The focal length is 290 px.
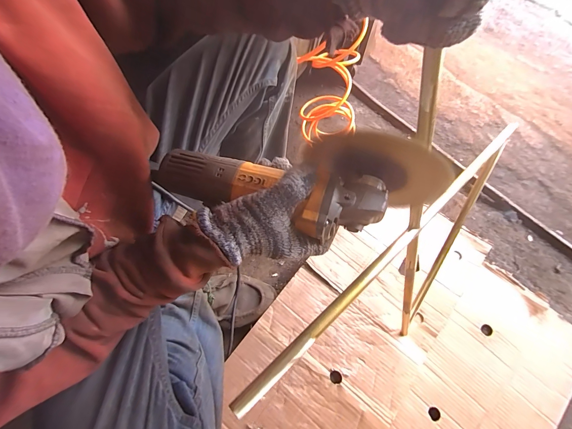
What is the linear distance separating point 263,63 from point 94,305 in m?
0.387

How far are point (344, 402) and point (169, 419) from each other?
1.345 ft

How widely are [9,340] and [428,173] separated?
1.172 feet

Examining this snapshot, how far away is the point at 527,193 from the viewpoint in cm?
82.8

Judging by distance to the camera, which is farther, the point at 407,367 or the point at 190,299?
the point at 407,367

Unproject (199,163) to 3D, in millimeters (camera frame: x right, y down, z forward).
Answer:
(-101, -59, 334)

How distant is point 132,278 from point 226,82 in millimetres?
308

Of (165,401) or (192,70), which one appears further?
(192,70)

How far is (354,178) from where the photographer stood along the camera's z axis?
0.311m

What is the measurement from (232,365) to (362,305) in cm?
31.1

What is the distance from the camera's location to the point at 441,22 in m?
0.208

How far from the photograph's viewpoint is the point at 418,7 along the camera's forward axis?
0.684ft

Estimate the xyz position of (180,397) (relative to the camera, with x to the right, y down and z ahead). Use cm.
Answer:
(-11.8, 20.4, 32.0)

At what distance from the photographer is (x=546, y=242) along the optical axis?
29.42 inches

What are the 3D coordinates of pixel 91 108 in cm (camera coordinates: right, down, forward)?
(-16.7, -9.1, 24.6)

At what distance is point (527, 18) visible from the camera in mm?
1372

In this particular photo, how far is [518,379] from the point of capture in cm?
60.0

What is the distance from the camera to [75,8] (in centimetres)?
22.6

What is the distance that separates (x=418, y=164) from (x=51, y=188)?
0.926 feet

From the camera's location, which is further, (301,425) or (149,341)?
(301,425)

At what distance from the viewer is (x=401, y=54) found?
1.005 metres

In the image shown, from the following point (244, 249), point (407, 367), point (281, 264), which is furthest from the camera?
point (281, 264)

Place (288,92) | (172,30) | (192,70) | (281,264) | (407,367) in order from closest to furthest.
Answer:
(172,30) → (192,70) → (288,92) → (407,367) → (281,264)
